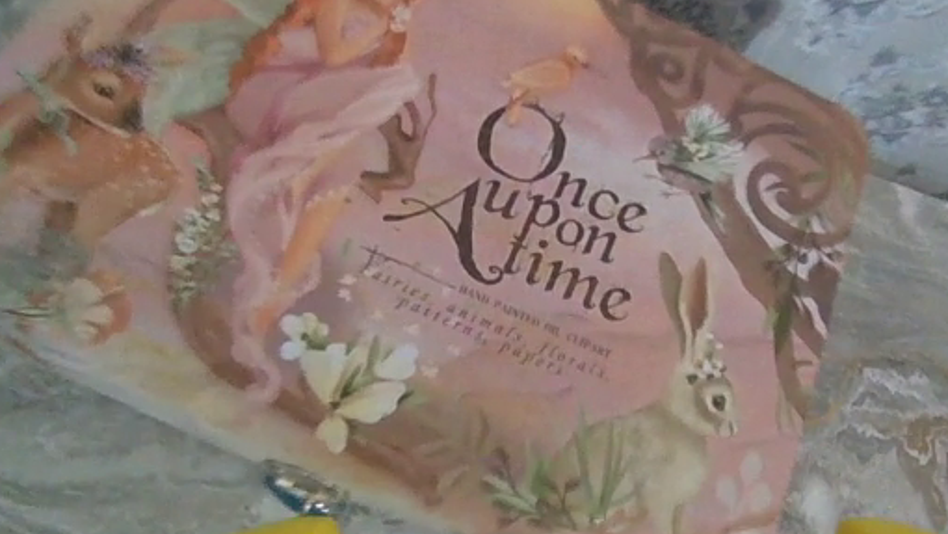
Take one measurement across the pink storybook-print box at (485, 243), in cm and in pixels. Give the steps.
Real span ≈ 24.0 cm
Opposite edges: (23, 33), (808, 391)
Apparent span = √((808 − 23)² + (391 − 33)²) = 863 px
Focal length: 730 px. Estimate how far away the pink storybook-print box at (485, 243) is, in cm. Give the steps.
Distance from the camera = focal length × real span / apparent span = 730 × 24.0 / 863 = 20.3 cm
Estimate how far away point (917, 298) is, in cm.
34.5
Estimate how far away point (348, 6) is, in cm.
22.0
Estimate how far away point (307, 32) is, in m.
0.214
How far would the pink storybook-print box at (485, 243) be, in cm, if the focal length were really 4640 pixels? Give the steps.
Distance from the camera = focal length × real span / apparent span = 4640 × 24.0 / 863 = 129.0 cm
